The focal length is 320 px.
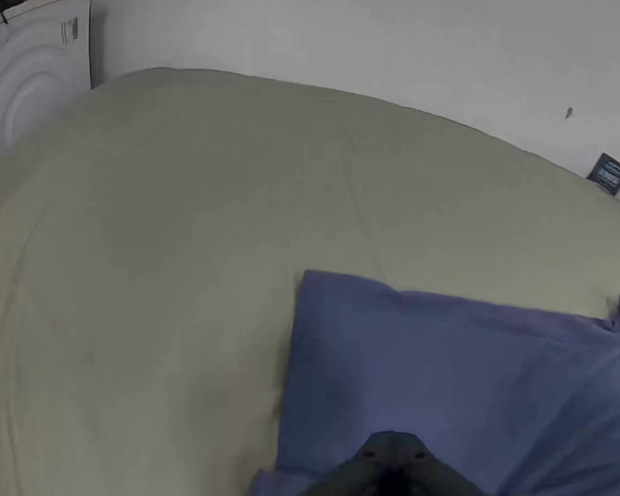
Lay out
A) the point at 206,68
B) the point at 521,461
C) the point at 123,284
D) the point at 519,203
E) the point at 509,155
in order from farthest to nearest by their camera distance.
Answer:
the point at 206,68 → the point at 509,155 → the point at 519,203 → the point at 123,284 → the point at 521,461

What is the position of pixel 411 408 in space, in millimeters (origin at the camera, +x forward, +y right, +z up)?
(202, 71, -118)

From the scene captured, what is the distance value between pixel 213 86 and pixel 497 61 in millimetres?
781

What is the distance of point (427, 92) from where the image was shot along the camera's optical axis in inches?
33.33

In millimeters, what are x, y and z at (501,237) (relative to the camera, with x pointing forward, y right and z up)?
(402, 274, 24)

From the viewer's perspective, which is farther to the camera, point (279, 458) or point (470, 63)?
point (470, 63)

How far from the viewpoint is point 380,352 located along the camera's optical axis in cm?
23.4

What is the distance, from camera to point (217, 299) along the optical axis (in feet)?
0.89

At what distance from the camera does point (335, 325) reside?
257mm

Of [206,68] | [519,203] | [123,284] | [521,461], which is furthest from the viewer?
[206,68]

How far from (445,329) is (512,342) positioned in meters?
0.08

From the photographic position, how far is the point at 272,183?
0.41 metres

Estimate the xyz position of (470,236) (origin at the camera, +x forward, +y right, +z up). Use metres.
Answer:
(0.388, 0.212, 0.020)

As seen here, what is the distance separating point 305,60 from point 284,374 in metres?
0.91

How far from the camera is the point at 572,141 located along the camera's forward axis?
795mm

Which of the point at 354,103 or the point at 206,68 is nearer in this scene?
the point at 354,103

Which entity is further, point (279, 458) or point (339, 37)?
point (339, 37)

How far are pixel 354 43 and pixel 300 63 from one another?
6.58 inches

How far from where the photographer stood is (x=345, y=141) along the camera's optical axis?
551 millimetres

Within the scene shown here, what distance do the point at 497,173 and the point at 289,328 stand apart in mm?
577

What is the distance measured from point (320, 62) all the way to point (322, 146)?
508 mm

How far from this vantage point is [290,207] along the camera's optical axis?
377 mm

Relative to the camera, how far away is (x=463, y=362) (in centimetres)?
23.0
